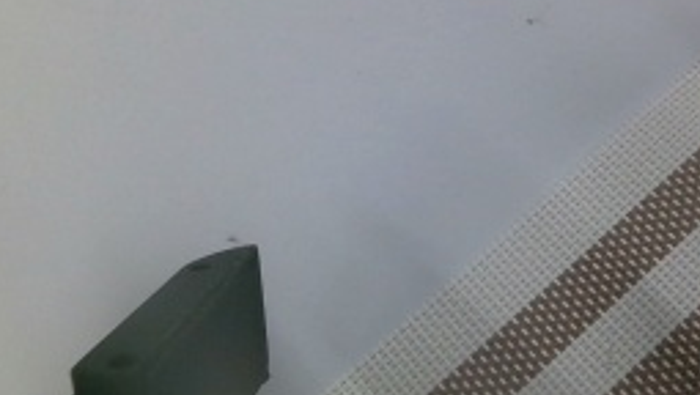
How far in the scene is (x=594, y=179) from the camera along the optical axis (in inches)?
4.86

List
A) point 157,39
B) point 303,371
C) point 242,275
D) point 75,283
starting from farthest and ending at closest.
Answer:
point 157,39 → point 75,283 → point 303,371 → point 242,275

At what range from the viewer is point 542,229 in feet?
0.402

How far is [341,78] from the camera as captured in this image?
0.488 ft

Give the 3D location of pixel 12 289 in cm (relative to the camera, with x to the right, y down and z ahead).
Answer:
(-7.7, 2.2, 14.7)

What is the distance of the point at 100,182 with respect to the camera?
0.503ft

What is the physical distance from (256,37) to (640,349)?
11.8 cm

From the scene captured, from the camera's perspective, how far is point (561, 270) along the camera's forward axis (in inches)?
4.65

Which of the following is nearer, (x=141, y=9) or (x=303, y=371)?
(x=303, y=371)

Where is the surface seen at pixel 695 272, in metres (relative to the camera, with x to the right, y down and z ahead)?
(0.070, 0.015, 0.111)

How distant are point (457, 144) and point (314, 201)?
35mm

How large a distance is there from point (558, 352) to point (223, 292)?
6.7 centimetres

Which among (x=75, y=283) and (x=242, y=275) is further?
(x=75, y=283)

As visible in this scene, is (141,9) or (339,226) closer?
(339,226)

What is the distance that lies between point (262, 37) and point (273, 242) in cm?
5.6

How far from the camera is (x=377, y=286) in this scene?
12.7cm

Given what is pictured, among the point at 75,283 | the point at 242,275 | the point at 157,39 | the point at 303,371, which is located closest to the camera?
the point at 242,275

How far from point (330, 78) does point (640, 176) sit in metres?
0.076

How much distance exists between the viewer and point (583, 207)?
122 millimetres

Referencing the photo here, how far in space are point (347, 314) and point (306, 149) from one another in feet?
0.134

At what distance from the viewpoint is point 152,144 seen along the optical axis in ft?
0.505

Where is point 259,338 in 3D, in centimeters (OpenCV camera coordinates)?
(-1.4, 2.3, 9.7)

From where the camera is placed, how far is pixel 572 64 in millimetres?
136
